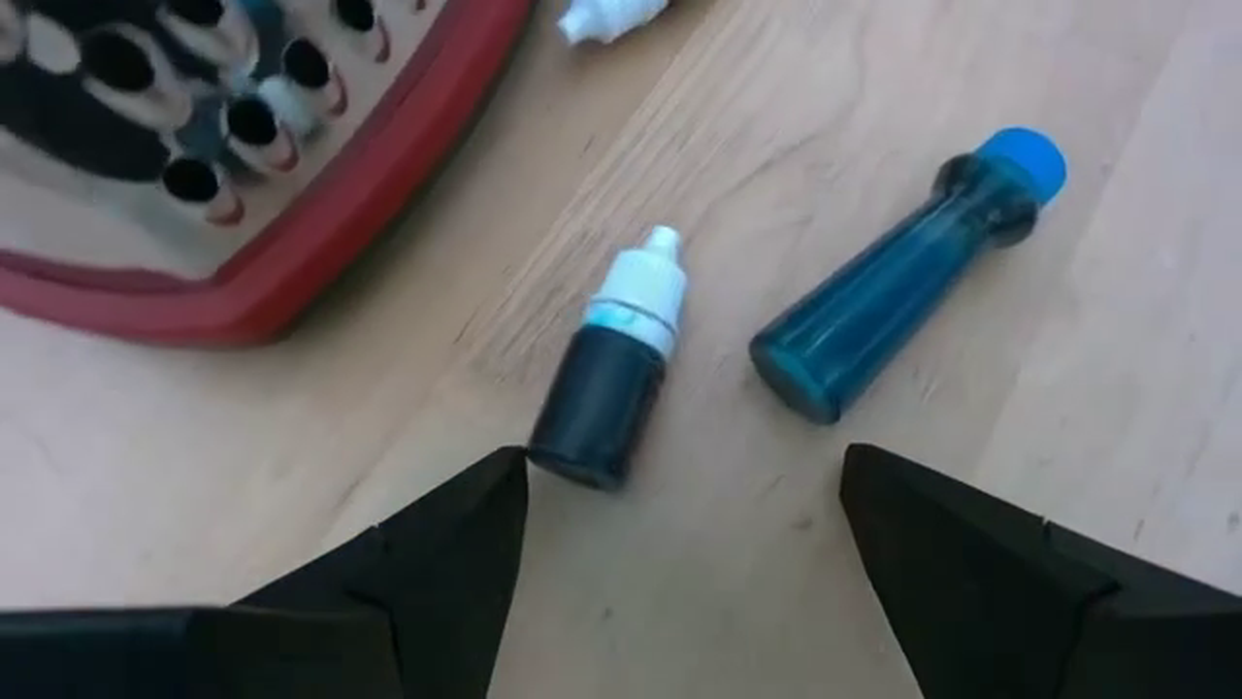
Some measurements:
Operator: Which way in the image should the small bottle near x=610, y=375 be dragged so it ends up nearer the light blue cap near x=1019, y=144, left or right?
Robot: right
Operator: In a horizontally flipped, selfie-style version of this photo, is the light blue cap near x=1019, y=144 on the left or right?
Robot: left
